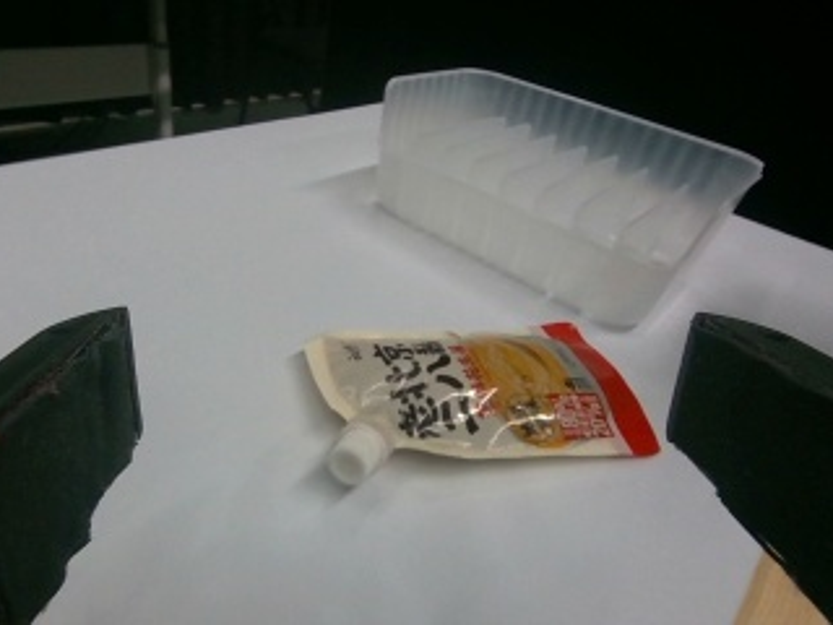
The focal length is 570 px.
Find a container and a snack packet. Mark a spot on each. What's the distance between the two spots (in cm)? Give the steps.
Container: pixel (576, 191), depth ≈ 37.1 cm
Snack packet: pixel (464, 397), depth ≈ 26.0 cm
Offset in the image plane ≈ 15.3 cm
Depth offset = 37.1 - 26.0 = 11.1 cm
Total distance = sqrt(offset in the image plane^2 + depth offset^2) = sqrt(15.3^2 + 11.1^2) = 18.9 cm
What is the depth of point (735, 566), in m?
0.227
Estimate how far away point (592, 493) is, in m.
0.246
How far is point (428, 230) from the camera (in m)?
0.417
